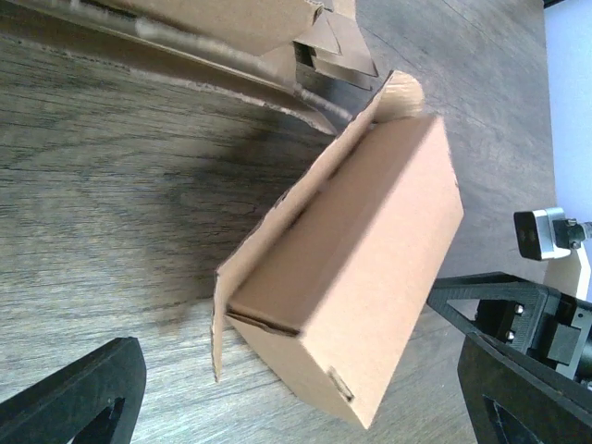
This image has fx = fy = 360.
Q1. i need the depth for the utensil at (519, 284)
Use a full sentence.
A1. I can't spot any utensil.

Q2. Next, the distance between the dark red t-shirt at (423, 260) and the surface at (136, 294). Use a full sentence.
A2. I can't find the dark red t-shirt in this picture.

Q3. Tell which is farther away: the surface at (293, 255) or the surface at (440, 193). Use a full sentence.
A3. From the camera's viewpoint, the farther of the surface at (293, 255) and the surface at (440, 193) is the surface at (440, 193).

